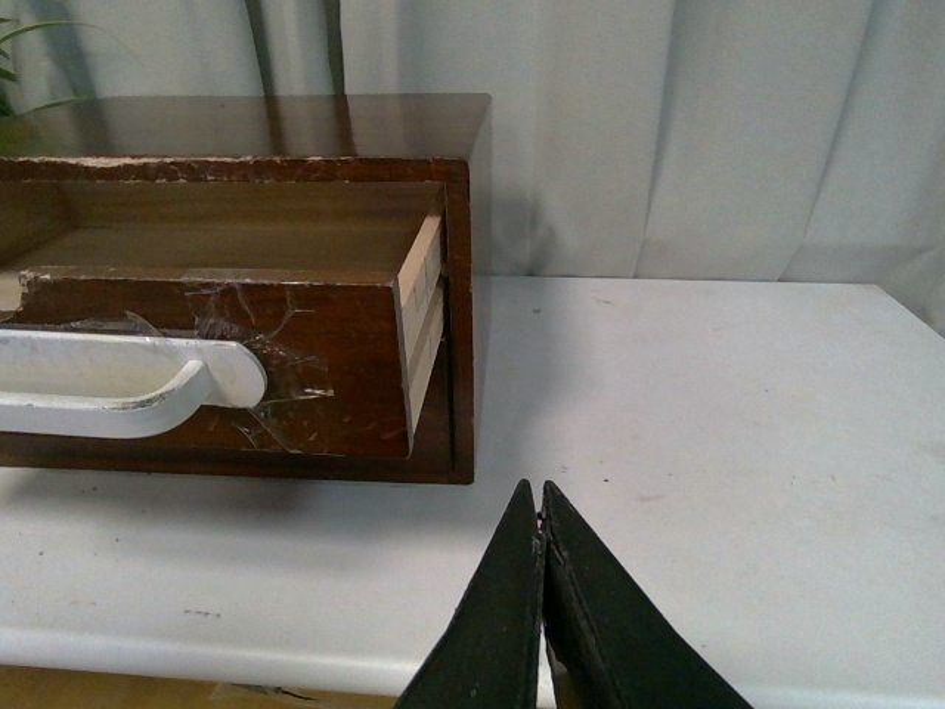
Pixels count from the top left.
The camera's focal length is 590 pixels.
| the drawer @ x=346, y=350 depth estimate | 211 millimeters |
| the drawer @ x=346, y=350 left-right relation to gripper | left |
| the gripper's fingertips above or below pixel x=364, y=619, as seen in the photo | above |
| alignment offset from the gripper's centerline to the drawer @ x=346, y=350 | left 54 millimeters and down 33 millimeters |
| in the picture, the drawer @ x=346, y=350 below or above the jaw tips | above |
